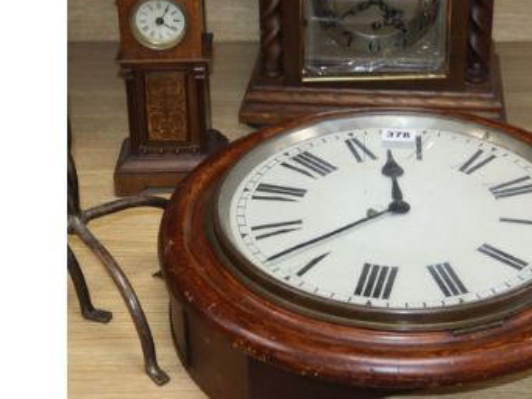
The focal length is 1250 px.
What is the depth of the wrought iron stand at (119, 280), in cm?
130.3
